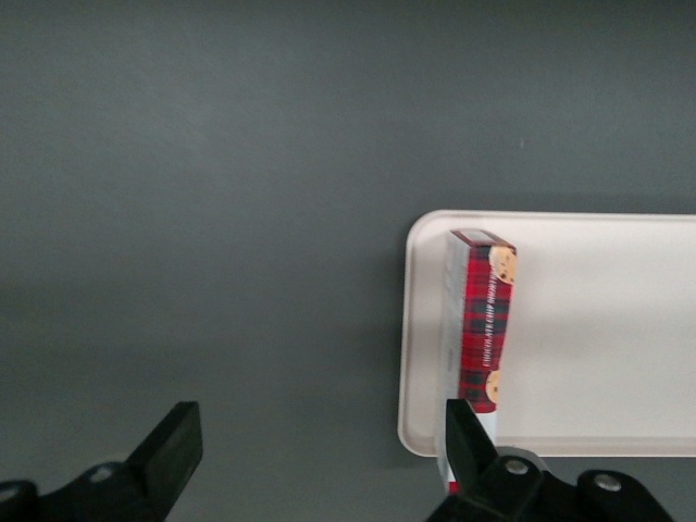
[request] Tell me the distance from the camera to the point at (312, 241). Measure in centimetres. A rough figure will do. Reply in plain English.
[reply] Looks like 40cm.
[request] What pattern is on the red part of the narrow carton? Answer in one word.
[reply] Plaid
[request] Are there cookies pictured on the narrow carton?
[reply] Yes, cookies are pictured.
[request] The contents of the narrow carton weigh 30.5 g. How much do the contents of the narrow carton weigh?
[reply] 30.5 g
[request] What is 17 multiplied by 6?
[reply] It is 102.
[request] Tell me the distance from the viewpoint to the point at (395, 236). Measure in centimetres. A rough figure will do. Reply in plain English.
[reply] That's 40cm.
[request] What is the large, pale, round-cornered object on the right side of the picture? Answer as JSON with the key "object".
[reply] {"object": "tray"}
[request] how far away is the box located at (481, 326) from the camera in this shot
Measure in centimetres. A rough figure will do. Reply in plain English.
[reply] It's 31cm away.
